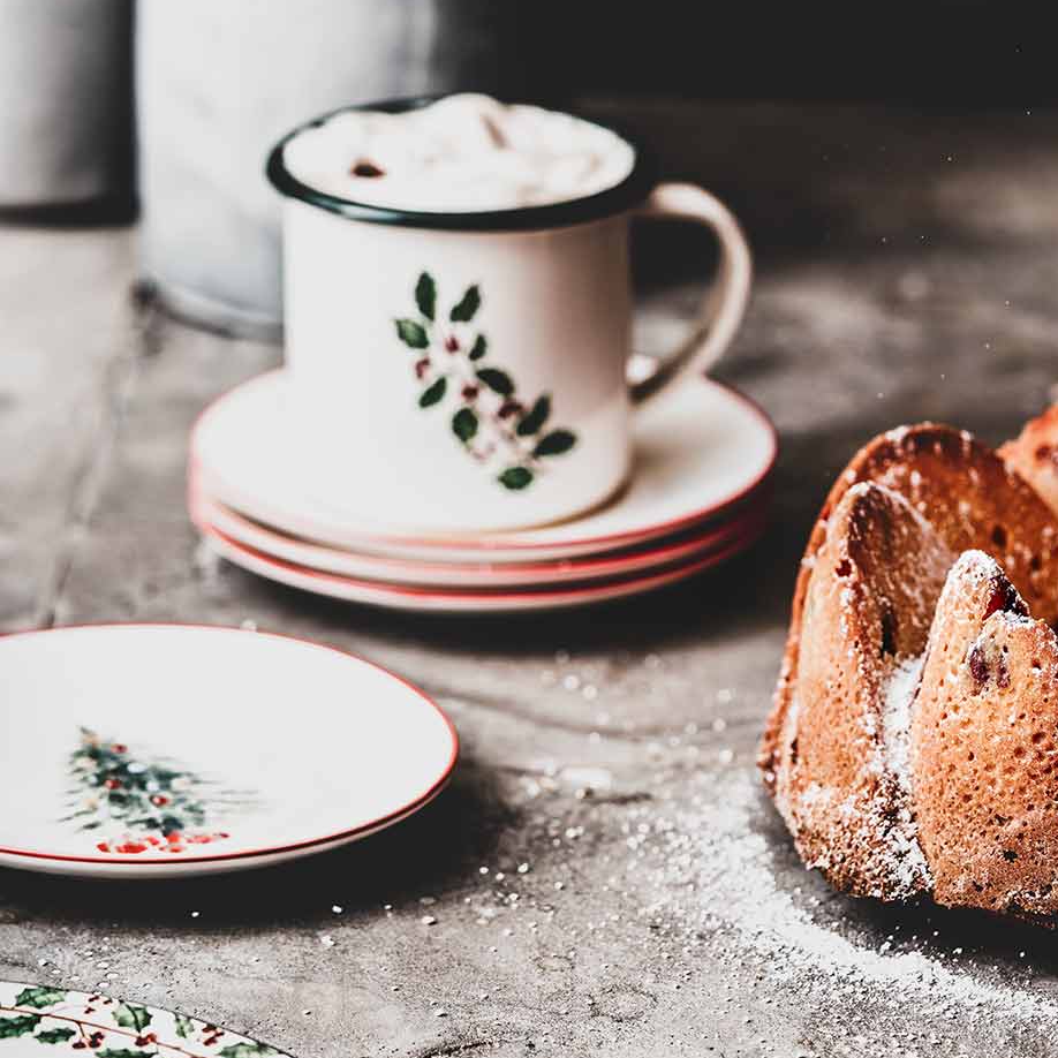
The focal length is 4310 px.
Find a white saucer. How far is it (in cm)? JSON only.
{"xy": [652, 504], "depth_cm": 100.8}
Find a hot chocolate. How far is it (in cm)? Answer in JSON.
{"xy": [459, 157], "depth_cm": 98.8}
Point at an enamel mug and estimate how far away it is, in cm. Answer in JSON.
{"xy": [482, 346], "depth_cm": 97.1}
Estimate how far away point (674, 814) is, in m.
0.914
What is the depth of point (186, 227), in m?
1.191
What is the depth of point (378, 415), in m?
0.978
